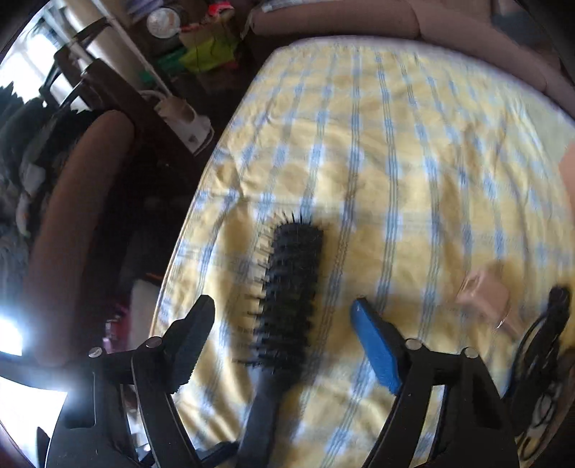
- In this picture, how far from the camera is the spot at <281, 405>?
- 10 cm
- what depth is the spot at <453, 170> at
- 12 cm
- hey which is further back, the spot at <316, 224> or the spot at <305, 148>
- The spot at <305, 148>
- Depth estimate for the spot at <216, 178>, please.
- 17 cm
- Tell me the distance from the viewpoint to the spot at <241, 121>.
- 19 cm
